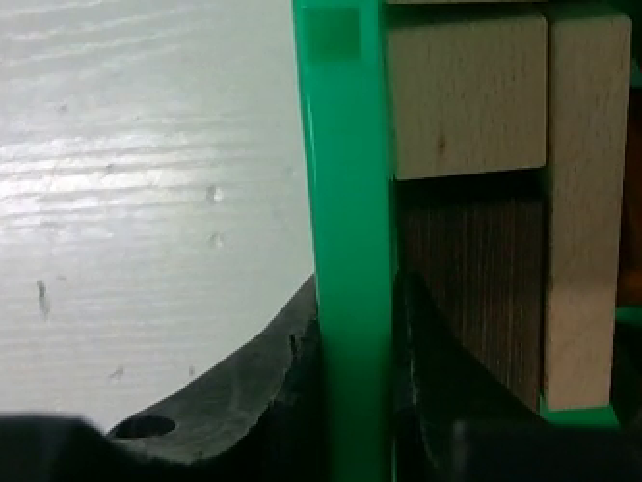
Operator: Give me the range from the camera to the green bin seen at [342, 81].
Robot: roughly 3.6 inches
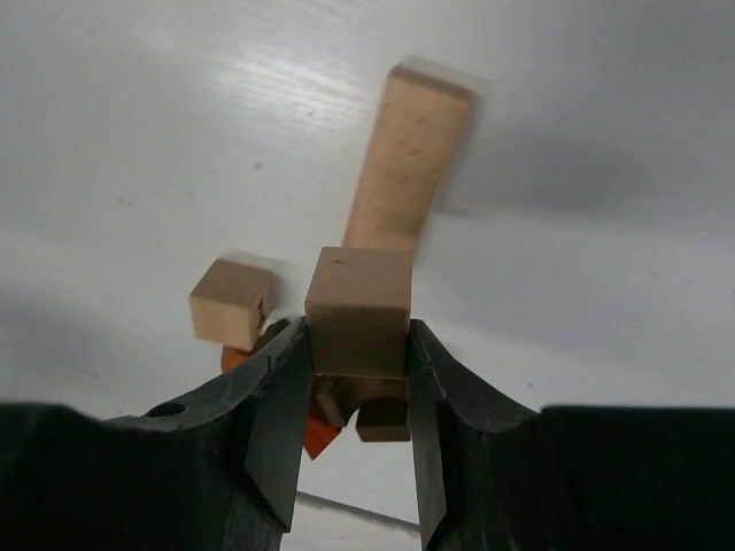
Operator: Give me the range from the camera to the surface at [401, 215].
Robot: roughly 7.2 inches
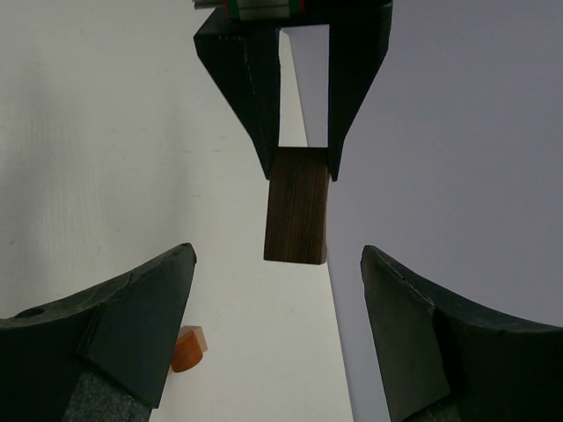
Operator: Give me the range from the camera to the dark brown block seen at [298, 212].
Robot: roughly 7.0 inches
